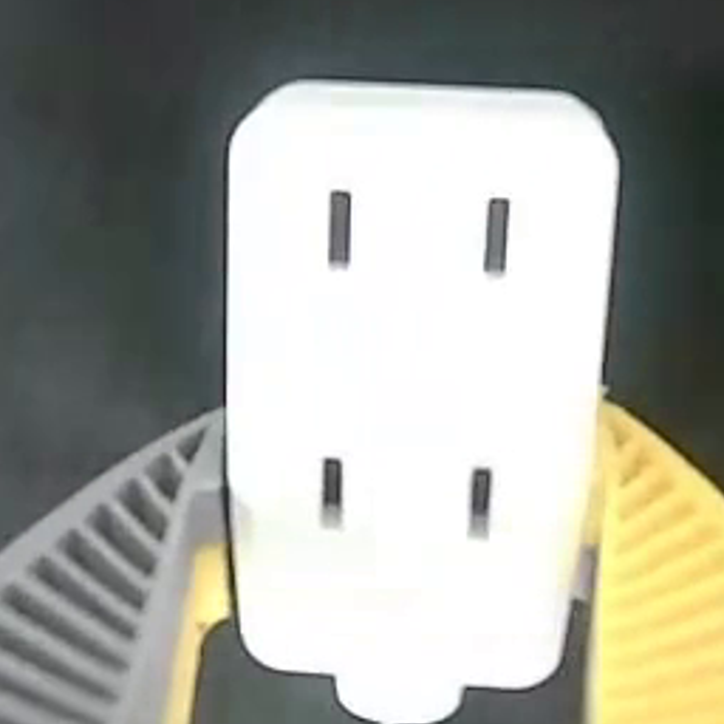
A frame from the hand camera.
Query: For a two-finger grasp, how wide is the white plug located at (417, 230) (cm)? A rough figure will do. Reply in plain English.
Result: 3 cm or so.
